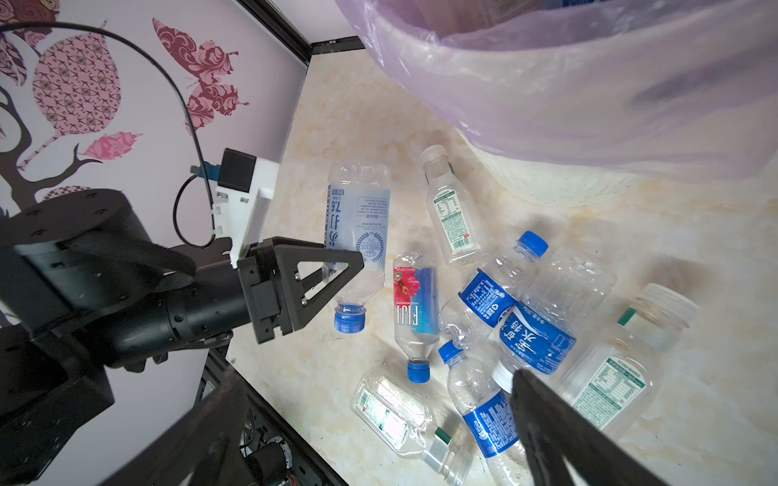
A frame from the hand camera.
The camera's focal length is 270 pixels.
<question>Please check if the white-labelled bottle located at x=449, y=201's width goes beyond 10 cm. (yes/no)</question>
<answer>no</answer>
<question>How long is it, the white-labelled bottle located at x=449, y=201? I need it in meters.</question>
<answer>0.166 m</answer>
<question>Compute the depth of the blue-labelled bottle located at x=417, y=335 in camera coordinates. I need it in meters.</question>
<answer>0.362 m</answer>
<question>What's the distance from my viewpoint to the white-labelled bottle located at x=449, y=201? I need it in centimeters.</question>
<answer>35.5 cm</answer>
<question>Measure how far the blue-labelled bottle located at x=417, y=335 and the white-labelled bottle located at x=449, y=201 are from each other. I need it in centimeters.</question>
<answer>17.1 cm</answer>
